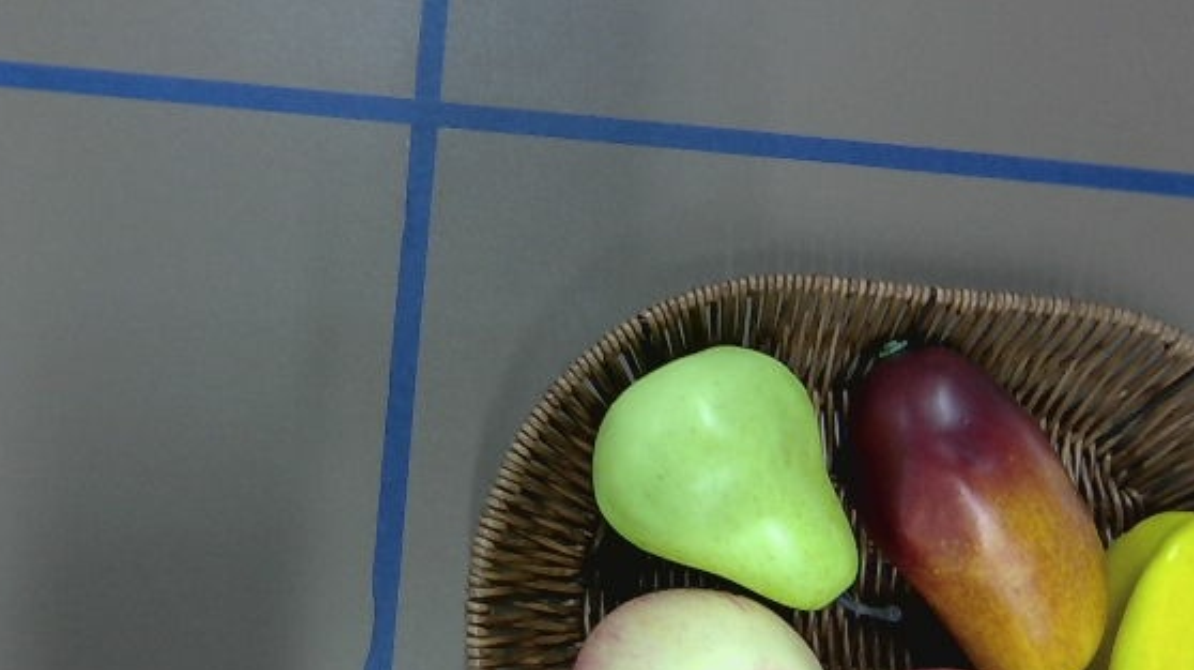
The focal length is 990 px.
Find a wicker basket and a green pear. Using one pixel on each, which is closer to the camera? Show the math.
Wicker basket: pixel (1105, 375), depth ≈ 33.9 cm
Green pear: pixel (711, 465), depth ≈ 29.9 cm
Comparison: 29.9 < 33.9
Closer to the camera: green pear
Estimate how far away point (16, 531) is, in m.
0.351
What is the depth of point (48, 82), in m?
0.368
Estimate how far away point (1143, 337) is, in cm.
32.9
